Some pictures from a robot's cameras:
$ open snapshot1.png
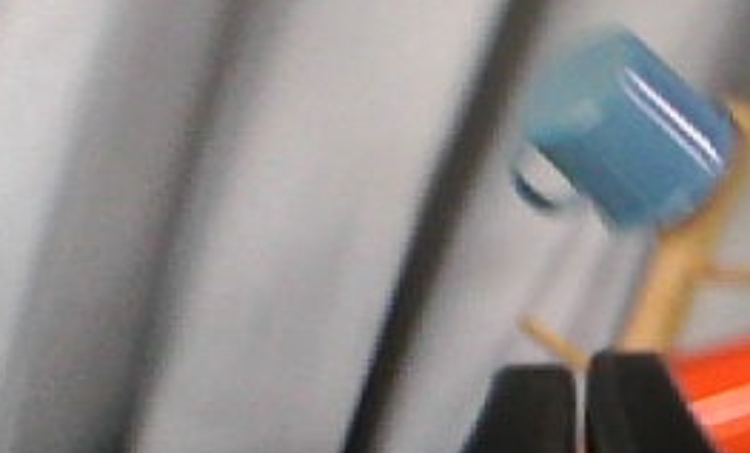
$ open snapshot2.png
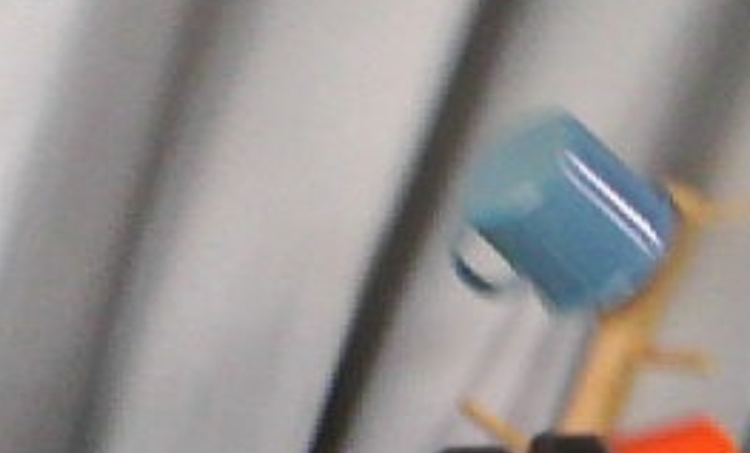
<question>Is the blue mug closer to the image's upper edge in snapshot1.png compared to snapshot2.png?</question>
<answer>yes</answer>
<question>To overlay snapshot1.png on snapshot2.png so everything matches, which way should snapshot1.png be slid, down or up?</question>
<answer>down</answer>
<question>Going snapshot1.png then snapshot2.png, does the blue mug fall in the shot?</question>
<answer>yes</answer>
